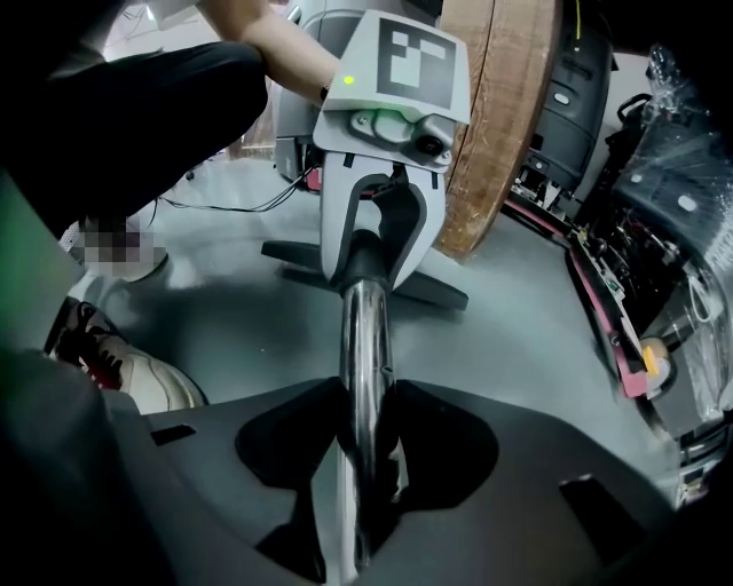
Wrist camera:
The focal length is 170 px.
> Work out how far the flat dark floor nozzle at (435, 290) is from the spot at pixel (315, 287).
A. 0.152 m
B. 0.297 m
A
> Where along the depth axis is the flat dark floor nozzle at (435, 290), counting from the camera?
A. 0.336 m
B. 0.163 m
B
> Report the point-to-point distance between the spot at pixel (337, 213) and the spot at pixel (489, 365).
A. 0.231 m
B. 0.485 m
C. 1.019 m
A
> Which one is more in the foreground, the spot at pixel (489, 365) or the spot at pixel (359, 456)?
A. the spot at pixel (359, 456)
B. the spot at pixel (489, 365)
A
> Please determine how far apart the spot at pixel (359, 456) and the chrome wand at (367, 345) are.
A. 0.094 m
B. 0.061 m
B
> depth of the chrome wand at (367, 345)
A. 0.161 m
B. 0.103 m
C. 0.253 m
B
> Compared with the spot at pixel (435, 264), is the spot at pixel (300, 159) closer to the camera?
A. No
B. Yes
A
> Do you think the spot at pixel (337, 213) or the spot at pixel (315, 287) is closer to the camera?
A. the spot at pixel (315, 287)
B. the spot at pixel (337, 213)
B
